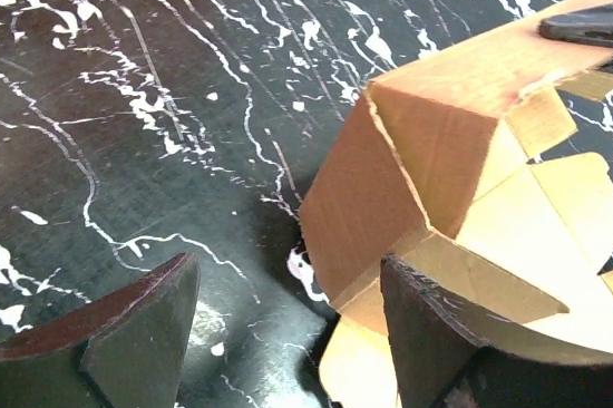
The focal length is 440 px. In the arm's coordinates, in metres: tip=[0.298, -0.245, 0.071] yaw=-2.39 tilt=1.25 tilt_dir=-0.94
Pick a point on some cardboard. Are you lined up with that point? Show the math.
Cardboard: pixel (428, 181)
Going straight down, the gripper lands at: (240, 294)
Error right in the picture ≈ 0.034 m
Error up in the picture ≈ 0.023 m
Picture right, in the arm's axes = (cos(yaw), sin(yaw)) = (cos(-2.39), sin(-2.39)) = (-0.731, -0.683)
Picture up, in the arm's axes = (-sin(yaw), cos(yaw)) = (0.683, -0.731)
Move = error right × picture right + error up × picture up = 0.034 × (-0.731, -0.683) + 0.023 × (0.683, -0.731) = (-0.009, -0.040) m
New position = tip + move = (0.298, -0.245) + (-0.009, -0.040) = (0.289, -0.285) m
Length of the move = √((-0.009)² + (-0.040)²) = 0.041 m
Lined up (within 0.02 m)? 0.041 ≥ 0.02, so no
